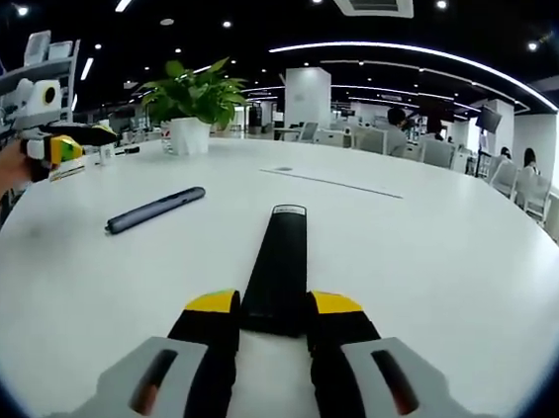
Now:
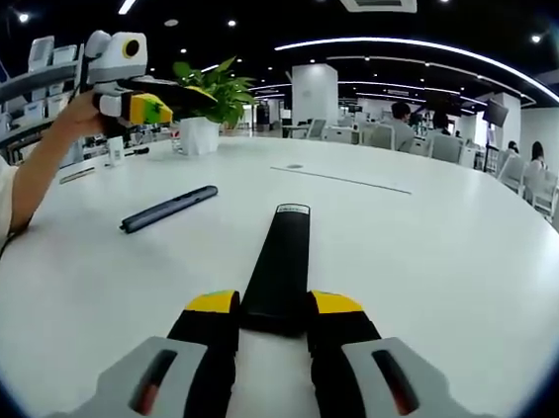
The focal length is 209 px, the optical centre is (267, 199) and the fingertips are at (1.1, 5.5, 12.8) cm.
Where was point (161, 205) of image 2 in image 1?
[147, 205]
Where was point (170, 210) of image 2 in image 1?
[157, 212]
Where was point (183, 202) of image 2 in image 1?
[170, 203]
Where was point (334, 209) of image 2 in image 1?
[328, 211]
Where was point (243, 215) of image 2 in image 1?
[235, 217]
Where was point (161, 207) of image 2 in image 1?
[148, 207]
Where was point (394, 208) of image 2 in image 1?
[388, 211]
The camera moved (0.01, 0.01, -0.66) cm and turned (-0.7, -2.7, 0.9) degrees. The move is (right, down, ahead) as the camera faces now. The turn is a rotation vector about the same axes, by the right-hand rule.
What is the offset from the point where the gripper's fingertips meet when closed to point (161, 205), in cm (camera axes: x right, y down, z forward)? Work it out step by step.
Match in image 1: (147, 205)
Lens distortion: too large to triangulate
Depth by eye ≈ 24.0 cm
Right of the camera ≈ -13.4 cm
Down from the camera ≈ 0.7 cm
From the fingertips = (right, down, depth) - fingertips = (-13.4, 0.7, 24.0) - (1.1, 5.5, 12.8) = (-14.5, -4.8, 11.2) cm
Would closing now pinch that exact spot? no
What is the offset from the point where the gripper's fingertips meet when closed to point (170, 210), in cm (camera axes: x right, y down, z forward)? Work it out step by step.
Match in image 1: (157, 212)
Lens distortion: too large to triangulate
Depth by eye ≈ 24.0 cm
Right of the camera ≈ -12.1 cm
Down from the camera ≈ 1.4 cm
From the fingertips = (right, down, depth) - fingertips = (-12.1, 1.4, 24.0) - (1.1, 5.5, 12.8) = (-13.2, -4.1, 11.2) cm
Would closing now pinch that exact spot? no
